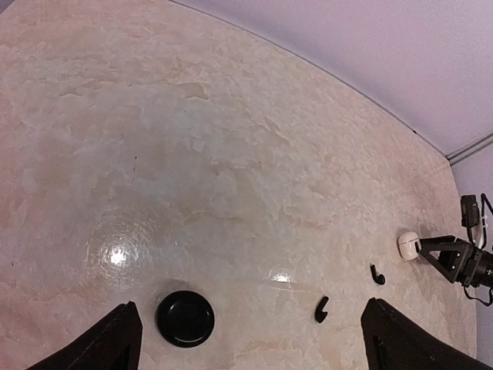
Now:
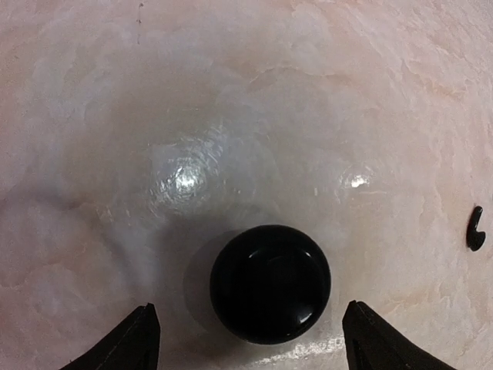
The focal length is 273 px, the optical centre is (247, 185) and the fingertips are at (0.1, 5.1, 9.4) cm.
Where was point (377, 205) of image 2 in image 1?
[247, 289]
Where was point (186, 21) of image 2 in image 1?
[159, 175]
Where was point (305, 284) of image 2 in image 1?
[200, 319]
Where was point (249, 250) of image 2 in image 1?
[176, 299]
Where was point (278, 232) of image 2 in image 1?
[190, 293]
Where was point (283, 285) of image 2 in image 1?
[190, 317]
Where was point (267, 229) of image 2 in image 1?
[185, 291]
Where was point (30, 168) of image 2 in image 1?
[65, 238]
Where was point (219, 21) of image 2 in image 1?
[176, 179]
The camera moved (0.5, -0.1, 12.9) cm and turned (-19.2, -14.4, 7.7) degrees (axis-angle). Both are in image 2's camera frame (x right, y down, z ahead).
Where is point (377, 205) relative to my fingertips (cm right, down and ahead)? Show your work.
In image 1: (247, 289)
Lens distortion: too large to triangulate
Estimated depth ≈ 13.1 cm
Right of the camera ≈ 6.8 cm
Down from the camera ≈ 1.0 cm
Offset = (right, down, depth) - fingertips = (6.8, 1.0, 13.1) - (0.1, 5.1, 9.4) = (6.7, -4.1, 3.7) cm
If I closed now, would that point be between the fingertips? no
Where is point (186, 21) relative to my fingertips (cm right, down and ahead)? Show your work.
In image 1: (159, 175)
Lens distortion: too large to triangulate
Estimated depth ≈ 12.4 cm
Right of the camera ≈ -3.3 cm
Down from the camera ≈ -8.7 cm
Offset = (right, down, depth) - fingertips = (-3.3, -8.7, 12.4) - (0.1, 5.1, 9.4) = (-3.4, -13.8, 3.0) cm
If I closed now, would that point be between the fingertips? no
